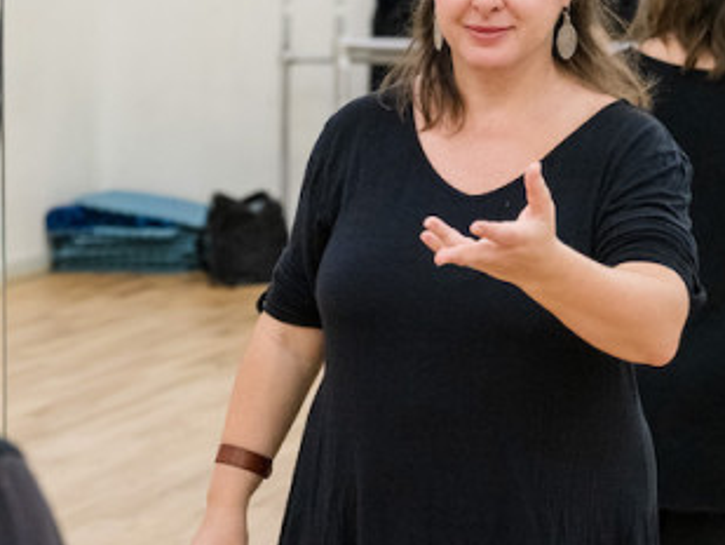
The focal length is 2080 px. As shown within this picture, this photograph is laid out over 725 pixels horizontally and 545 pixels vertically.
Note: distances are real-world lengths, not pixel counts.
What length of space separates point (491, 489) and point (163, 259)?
133cm

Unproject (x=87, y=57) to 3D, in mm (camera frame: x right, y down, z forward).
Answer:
(-432, -338, 3256)

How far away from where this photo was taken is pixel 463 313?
1.92 metres

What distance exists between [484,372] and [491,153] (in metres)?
0.22

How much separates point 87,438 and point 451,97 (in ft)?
4.87

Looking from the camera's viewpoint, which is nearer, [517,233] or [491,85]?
[517,233]

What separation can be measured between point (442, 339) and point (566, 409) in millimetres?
132

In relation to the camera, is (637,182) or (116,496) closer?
(637,182)

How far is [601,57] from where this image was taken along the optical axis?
2.11m

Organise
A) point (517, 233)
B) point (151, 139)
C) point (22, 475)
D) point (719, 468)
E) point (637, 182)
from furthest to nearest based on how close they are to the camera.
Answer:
point (151, 139) → point (719, 468) → point (637, 182) → point (517, 233) → point (22, 475)

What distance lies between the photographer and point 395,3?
2888 millimetres

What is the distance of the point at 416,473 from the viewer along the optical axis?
1954 mm

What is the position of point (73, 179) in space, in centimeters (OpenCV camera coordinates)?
(-45, -15, 324)

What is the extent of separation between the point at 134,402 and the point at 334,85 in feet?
2.27

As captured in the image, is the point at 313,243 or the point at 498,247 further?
the point at 313,243

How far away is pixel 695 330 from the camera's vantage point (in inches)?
108

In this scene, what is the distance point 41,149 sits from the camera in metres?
3.28

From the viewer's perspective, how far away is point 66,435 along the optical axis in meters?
3.41

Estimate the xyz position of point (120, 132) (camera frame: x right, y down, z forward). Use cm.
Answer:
(-38, -22, 322)

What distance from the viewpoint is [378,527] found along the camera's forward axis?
1981mm

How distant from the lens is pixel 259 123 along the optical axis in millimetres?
3087

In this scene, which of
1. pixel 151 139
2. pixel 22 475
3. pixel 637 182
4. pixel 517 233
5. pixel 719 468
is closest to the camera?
pixel 22 475

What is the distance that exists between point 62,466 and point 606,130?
5.42 ft
